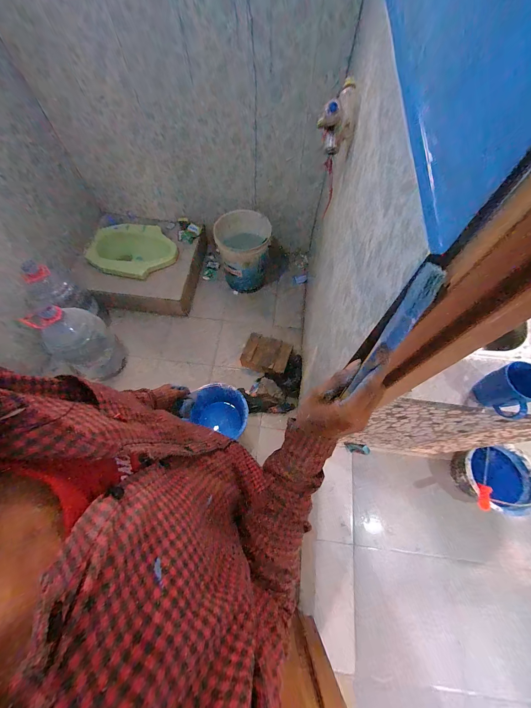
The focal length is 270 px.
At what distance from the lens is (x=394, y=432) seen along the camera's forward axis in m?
0.992

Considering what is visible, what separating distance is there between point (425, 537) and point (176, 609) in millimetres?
1458

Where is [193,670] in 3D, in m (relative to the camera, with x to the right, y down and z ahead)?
(-0.040, 0.177, 0.148)

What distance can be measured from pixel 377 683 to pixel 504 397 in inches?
41.24

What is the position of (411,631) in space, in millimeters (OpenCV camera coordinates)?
(528, 1008, 963)

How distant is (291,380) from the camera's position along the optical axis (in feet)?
4.363

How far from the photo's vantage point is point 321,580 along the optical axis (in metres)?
1.092

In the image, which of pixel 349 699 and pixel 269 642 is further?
pixel 349 699

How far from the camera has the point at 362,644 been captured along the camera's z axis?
39.26 inches

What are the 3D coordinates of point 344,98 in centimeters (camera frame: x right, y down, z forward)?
(20.4, -65.8, 68.5)

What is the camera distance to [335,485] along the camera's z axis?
1.276 meters

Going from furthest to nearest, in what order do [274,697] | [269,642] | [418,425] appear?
[418,425], [269,642], [274,697]

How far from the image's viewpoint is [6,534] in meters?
0.127

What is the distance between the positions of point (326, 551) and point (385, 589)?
26.4 centimetres

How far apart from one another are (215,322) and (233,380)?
376 millimetres

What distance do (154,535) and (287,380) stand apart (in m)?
1.157

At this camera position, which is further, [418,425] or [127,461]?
[418,425]

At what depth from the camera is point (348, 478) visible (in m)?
1.262

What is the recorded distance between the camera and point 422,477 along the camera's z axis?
4.279 feet

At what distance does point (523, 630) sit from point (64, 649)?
1.818 meters

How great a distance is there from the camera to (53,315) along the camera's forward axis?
40.02 inches

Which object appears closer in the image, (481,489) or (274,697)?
(274,697)

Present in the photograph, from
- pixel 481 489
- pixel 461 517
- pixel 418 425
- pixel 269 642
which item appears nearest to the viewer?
pixel 269 642
